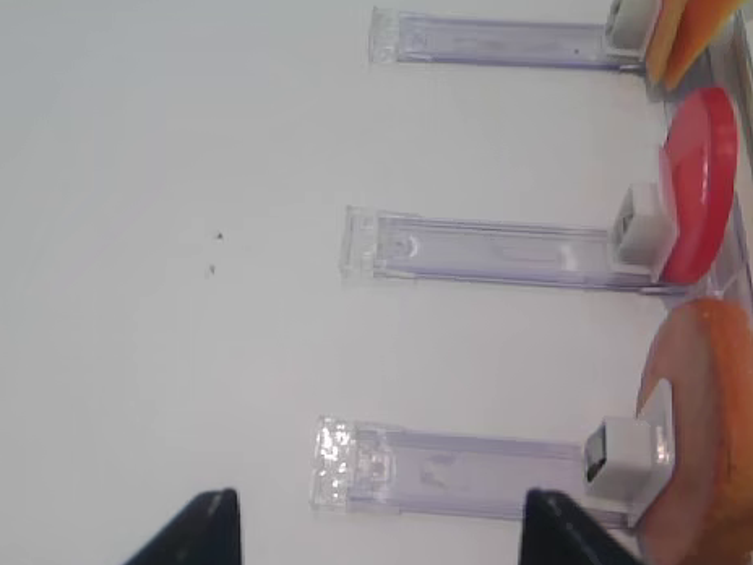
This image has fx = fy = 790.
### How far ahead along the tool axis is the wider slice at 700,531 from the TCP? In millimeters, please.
Something like 100mm.

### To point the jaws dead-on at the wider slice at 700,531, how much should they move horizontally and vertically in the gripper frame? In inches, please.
Go 3.9in to the right and 2.9in down.

